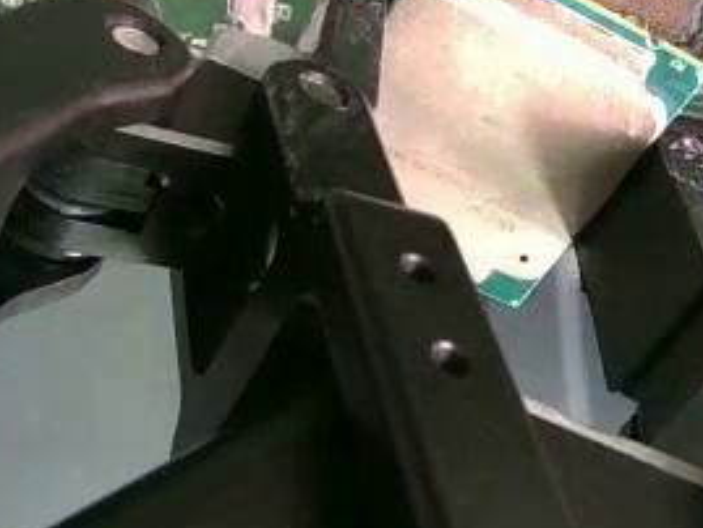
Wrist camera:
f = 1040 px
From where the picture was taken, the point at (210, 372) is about 4in away.
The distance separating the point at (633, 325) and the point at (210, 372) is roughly 2in.
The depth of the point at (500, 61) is 5in.
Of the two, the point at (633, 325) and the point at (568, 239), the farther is the point at (568, 239).
